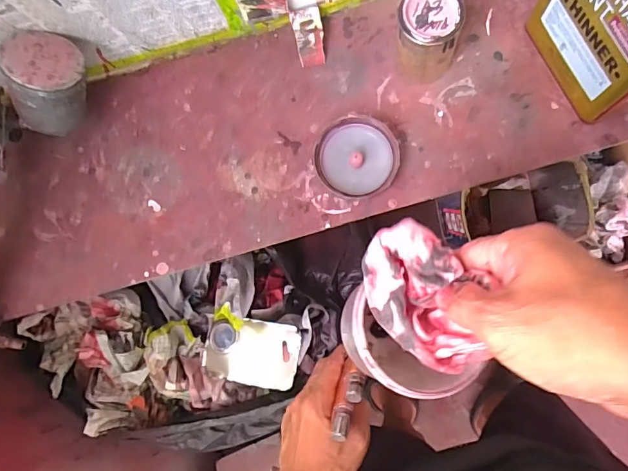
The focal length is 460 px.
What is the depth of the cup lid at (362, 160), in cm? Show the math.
Opposite edges: (314, 155), (400, 155)
Physical size ≈ 10.9 cm
Size in the image = 400 - 314 = 86 px
Depth = focal length × physical size / size in the image = 460 × 10.9 / 86 = 58.3 cm
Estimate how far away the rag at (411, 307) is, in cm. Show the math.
Opposite edges: (393, 225), (459, 373)
Physical size ≈ 10.0 cm
Size in the image = √((459 - 393)² + (373 - 225)²) = 162 px
Depth = focal length × physical size / size in the image = 460 × 10.0 / 162 = 28.4 cm
